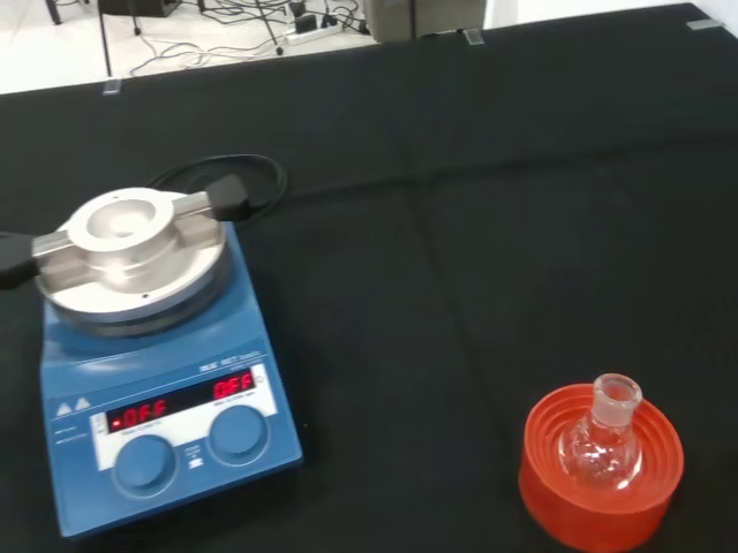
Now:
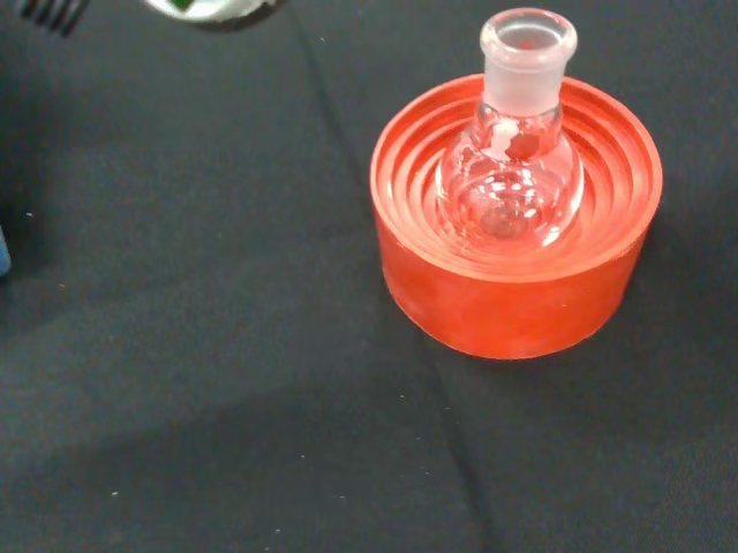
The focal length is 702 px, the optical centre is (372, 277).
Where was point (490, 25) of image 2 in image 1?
[599, 380]
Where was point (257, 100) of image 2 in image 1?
[438, 362]
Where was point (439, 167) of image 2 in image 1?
[562, 438]
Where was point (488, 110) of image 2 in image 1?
[594, 419]
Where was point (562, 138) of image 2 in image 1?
[631, 436]
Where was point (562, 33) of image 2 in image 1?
[634, 393]
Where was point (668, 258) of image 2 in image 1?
[688, 503]
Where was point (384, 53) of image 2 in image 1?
[516, 340]
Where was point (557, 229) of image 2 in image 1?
[625, 482]
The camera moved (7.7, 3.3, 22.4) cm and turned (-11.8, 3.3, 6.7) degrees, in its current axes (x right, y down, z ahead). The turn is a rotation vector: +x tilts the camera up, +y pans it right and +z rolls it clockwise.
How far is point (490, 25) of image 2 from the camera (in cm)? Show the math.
Match in image 1: (599, 380)
Lens distortion: small
With the camera's turn undone = (599, 380) rotated by (11.8, -3.3, -6.7) degrees = (556, 210)
Disparity in y = 210 - 25 = 185 px
Pixels from centre = 210 - 277 = -67 px
Depth = (focal length * move down - pixels from centre * move ahead) / disparity = (702 * 3.3 - (-67) * 22.4) / 185 = (2316.6 - (-1500.8)) / 185 = 3817.4 / 185 = 20.6 cm
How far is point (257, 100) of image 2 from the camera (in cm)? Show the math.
Match in image 1: (438, 362)
Lens distortion: small
With the camera's turn undone = (438, 362) rotated by (11.8, -3.3, -6.7) degrees = (398, 211)
Disparity in x = 398 - 257 = 141 px
Pixels from centre = 398 - 372 = 26 px
Depth = (focal length * move right - pixels from centre * move ahead) / disparity = (702 * 7.7 - 26 * 22.4) / 141 = (5405.4 - 582.4) / 141 = 4823 / 141 = 34.2 cm
